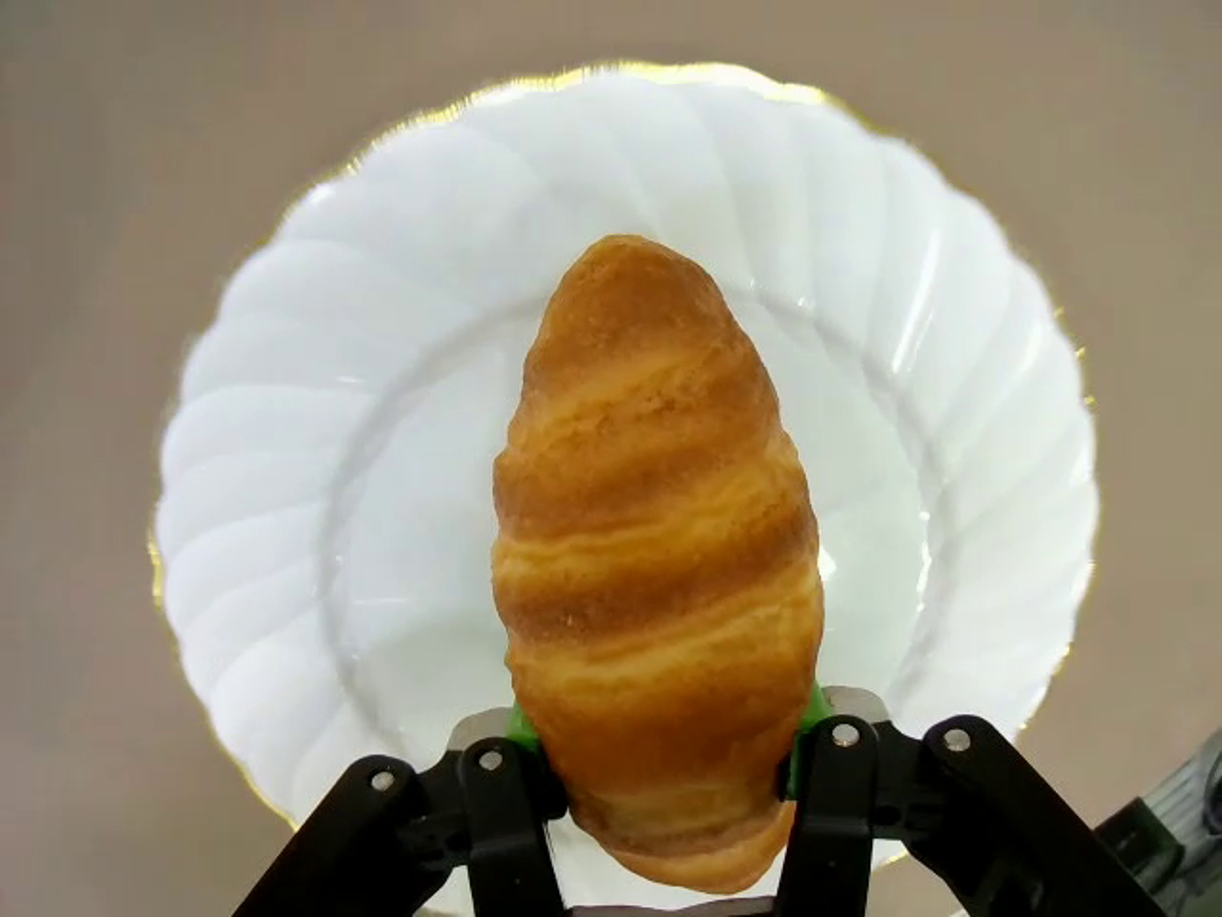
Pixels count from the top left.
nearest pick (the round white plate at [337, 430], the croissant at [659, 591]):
The croissant
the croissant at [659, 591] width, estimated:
0.052 metres
